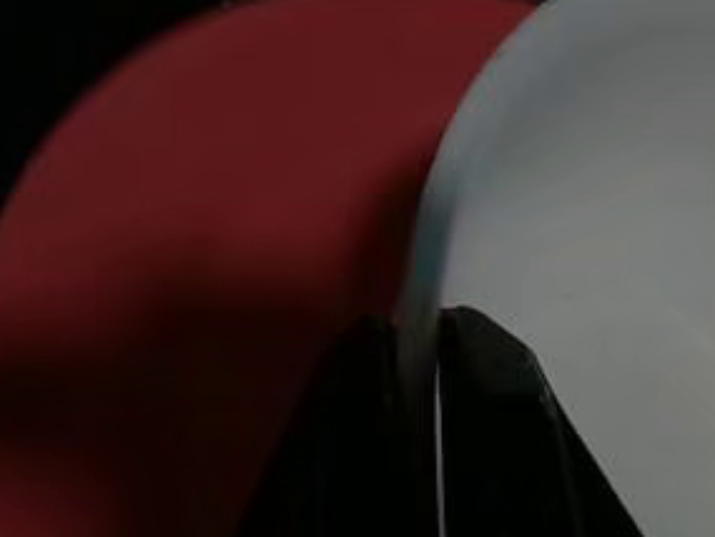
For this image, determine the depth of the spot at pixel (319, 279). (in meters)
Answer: The spot at pixel (319, 279) sits about 0.192 m away.
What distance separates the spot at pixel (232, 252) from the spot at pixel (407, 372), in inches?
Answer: Around 3.8 in.
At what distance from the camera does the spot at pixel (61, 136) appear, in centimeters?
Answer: Roughly 17.9 cm from the viewpoint.
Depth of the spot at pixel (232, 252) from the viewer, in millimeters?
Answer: About 187 mm from the camera.
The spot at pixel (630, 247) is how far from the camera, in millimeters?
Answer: The spot at pixel (630, 247) sits about 164 mm away.
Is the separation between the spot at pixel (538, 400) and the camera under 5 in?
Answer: yes
